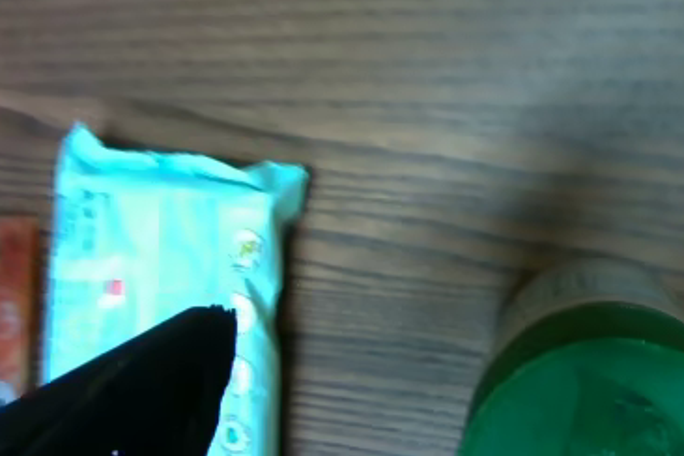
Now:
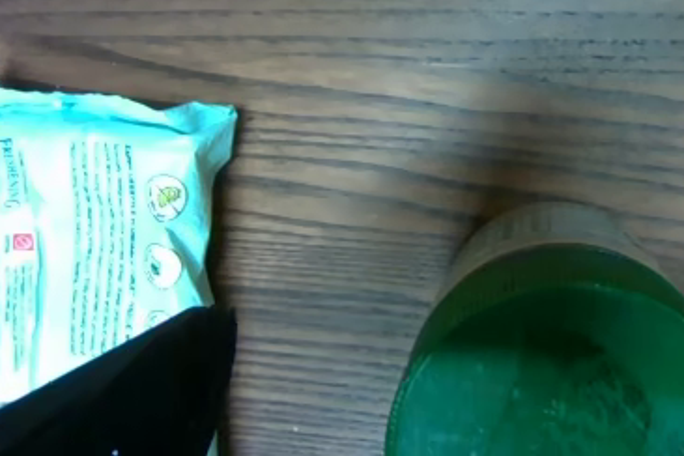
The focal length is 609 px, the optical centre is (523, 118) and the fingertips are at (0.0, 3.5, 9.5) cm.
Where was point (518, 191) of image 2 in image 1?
[563, 247]
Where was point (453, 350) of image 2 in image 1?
[513, 400]
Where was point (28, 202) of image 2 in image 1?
[123, 251]
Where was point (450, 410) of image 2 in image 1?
out of view
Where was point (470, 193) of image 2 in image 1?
[517, 248]
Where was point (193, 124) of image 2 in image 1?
[269, 182]
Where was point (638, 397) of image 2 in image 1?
[682, 448]
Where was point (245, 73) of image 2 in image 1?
[314, 134]
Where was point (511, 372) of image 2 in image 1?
[566, 422]
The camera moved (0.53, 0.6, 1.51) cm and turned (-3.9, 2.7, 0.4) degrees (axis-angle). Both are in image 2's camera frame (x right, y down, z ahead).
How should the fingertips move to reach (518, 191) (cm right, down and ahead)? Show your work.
Match in image 1: (563, 247)
Lens distortion: small
Without the rotation = (563, 247) rotated by (3.9, -2.7, -0.4) degrees = (535, 204)
Parallax in x = 535 - 518 = 17 px
Pixels from centre = 535 - 523 = 12 px
Depth = (focal length * move right - pixels from centre * move ahead) / parallax = (609 * 0.53 - 12 * 1.51) / 17 = (322.77 - 18.12) / 17 = 304.65 / 17 = 17.9 cm
Right of the camera = (x - centre x) * depth / focal length = (518 - 523) * 17.9 / 609 = -0.1 cm
Down from the camera = (y - centre y) * depth / focal length = (191 - 118) * 17.9 / 609 = 2.1 cm
From the fingertips = (right, down, depth) - fingertips = (-0.1, 2.1, 17.9) - (0.0, 3.5, 9.5) = (-0.1, -1.4, 8.4) cm
Between the fingers? no
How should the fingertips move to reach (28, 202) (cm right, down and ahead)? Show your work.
Match in image 1: (123, 251)
Lens distortion: small
Without the rotation = (123, 251) rotated by (3.9, -2.7, -0.4) degrees = (87, 215)
Parallax in x = 87 - 28 = 59 px
Pixels from centre = 87 - 523 = -436 px
Depth = (focal length * move right - pixels from centre * move ahead) / parallax = (609 * 0.53 - (-436) * 1.51) / 59 = (322.77 - (-658.36)) / 59 = 981.13 / 59 = 16.6 cm
Right of the camera ~ -13.7 cm
Down from the camera ~ 2.3 cm
From the fingertips = (right, down, depth) - fingertips = (-13.7, 2.3, 16.6) - (0.0, 3.5, 9.5) = (-13.7, -1.2, 7.1) cm
Between the fingers? no
